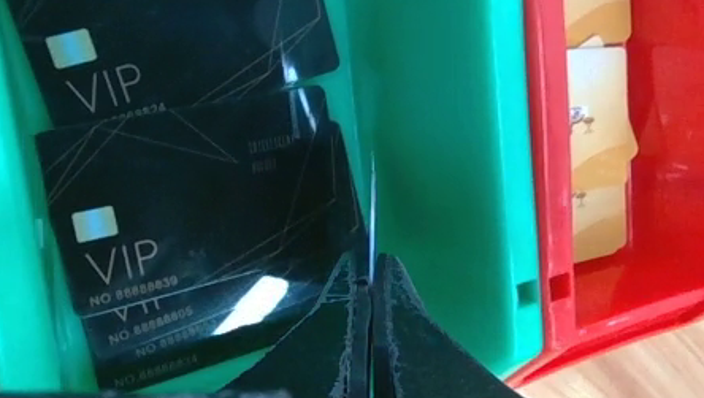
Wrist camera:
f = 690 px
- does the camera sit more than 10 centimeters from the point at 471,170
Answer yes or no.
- Yes.
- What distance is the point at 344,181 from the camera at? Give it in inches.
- Around 8.8 inches.
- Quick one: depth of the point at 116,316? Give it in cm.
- Around 20.0 centimeters.
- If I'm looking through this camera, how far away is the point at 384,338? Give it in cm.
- Around 9.6 centimeters.
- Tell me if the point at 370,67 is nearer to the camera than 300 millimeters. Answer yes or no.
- Yes.
